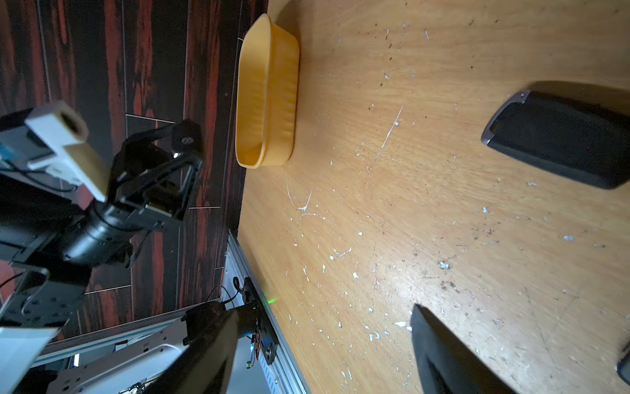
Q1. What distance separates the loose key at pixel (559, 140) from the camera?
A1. 131 mm

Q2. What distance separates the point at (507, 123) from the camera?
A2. 153 mm

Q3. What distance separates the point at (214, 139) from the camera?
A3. 631 mm

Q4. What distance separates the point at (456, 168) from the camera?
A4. 192 mm

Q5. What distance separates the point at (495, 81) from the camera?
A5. 170 mm

